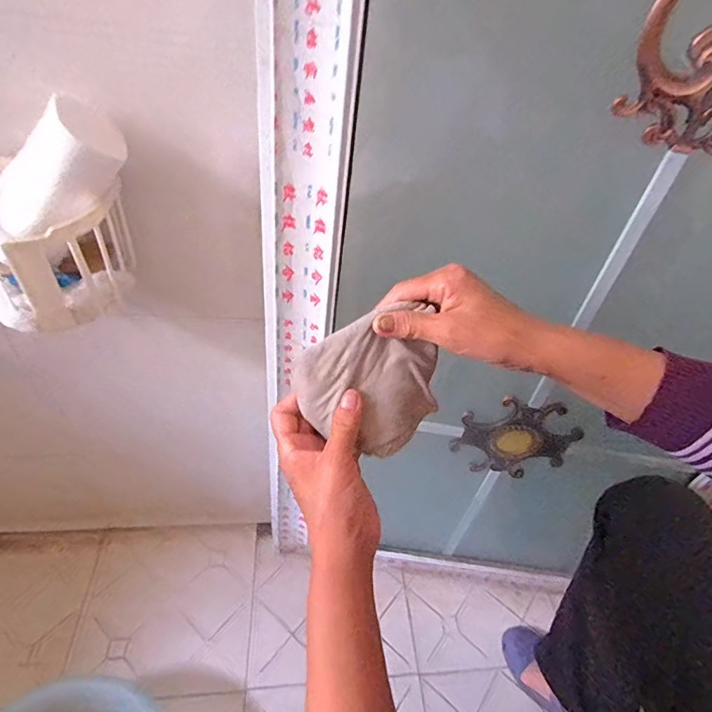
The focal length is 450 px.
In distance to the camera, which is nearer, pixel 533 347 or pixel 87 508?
pixel 533 347

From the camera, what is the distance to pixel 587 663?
0.627m

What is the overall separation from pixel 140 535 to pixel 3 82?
811 millimetres

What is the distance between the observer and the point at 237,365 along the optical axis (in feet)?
2.160

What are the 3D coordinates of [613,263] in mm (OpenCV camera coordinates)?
(242, -87, 422)

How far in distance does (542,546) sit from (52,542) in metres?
0.928

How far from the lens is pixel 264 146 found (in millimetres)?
376

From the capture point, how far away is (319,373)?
342 millimetres

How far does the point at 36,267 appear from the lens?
0.371 m

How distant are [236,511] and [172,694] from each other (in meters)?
0.301

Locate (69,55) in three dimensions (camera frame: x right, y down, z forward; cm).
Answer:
(-24.2, -25.4, 38.3)

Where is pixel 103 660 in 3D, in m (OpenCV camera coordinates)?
(-0.416, 0.502, 0.730)

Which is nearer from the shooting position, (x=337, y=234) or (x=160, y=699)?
(x=337, y=234)

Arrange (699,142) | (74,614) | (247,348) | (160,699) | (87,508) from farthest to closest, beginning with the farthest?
(87,508)
(74,614)
(160,699)
(247,348)
(699,142)

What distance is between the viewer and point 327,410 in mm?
349

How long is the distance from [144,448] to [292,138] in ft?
2.119

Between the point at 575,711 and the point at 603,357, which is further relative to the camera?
the point at 575,711

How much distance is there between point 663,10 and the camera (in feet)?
0.982

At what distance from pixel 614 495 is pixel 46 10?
76.0cm

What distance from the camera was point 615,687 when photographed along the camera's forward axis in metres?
0.598

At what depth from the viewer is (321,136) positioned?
36.9 centimetres

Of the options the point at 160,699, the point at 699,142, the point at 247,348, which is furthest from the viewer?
the point at 160,699

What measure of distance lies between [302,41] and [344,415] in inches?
10.80
